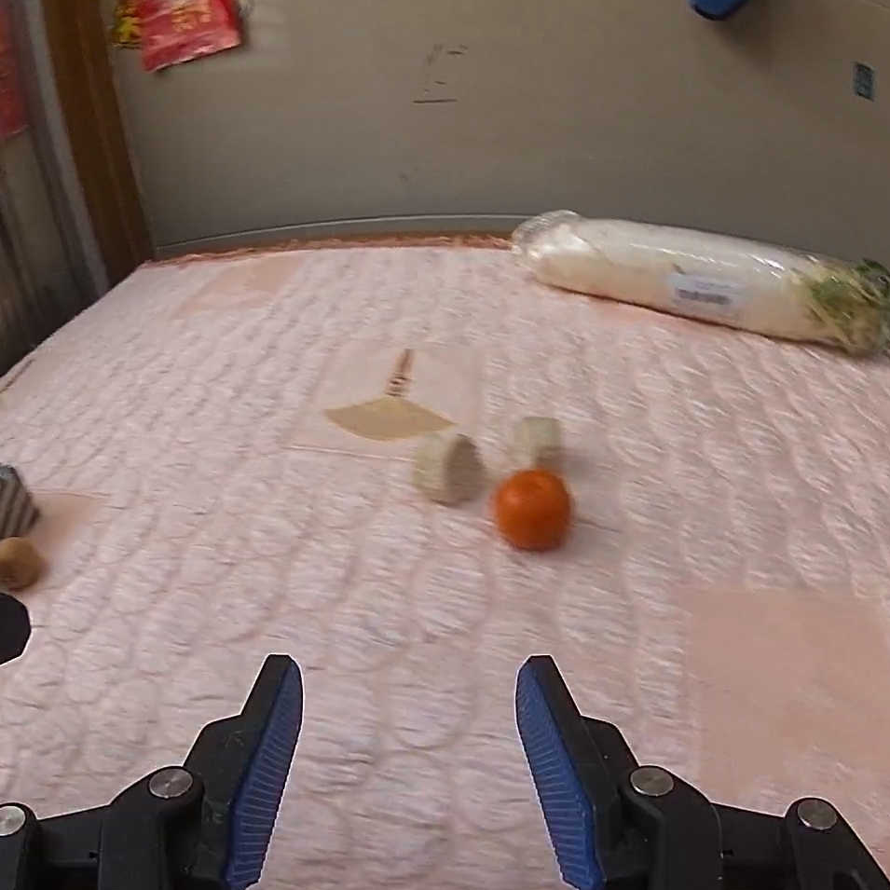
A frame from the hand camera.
Do you know how wide the small orange at x=532, y=501 is?
A. 1.0 centimeters B. 3.3 centimeters C. 1.8 centimeters
B
How far is the small orange at x=532, y=501 from me, looking through this camera?
A. 22.6 centimeters B. 35.6 centimeters
A
